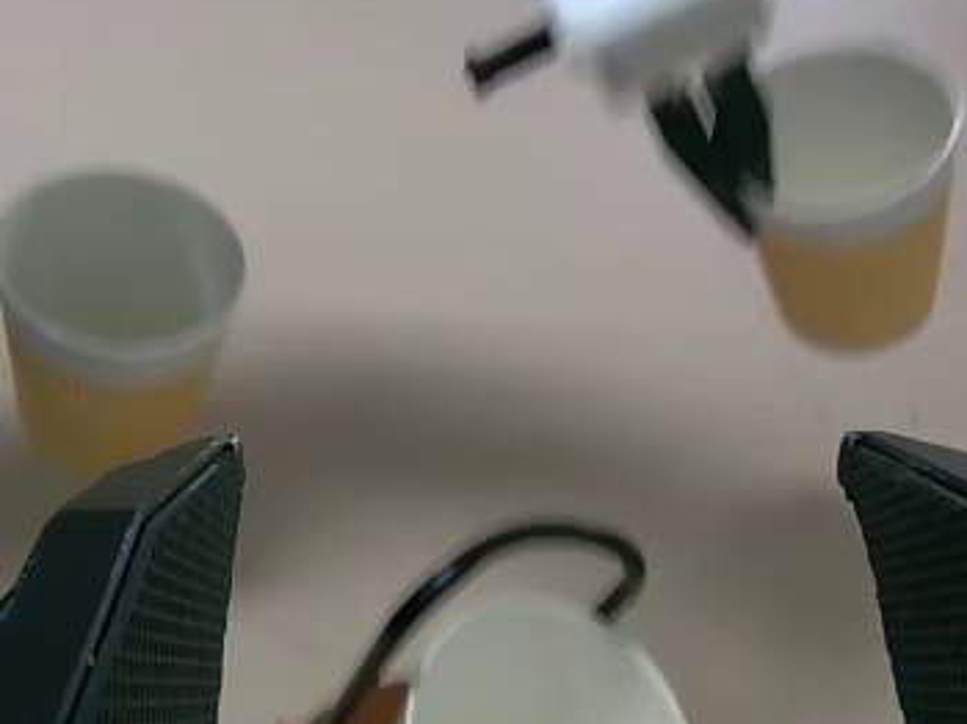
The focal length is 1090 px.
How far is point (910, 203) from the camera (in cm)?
31.9
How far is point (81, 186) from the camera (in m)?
0.33
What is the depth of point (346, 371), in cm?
42.6
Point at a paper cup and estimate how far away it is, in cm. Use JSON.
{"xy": [120, 266], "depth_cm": 34.9}
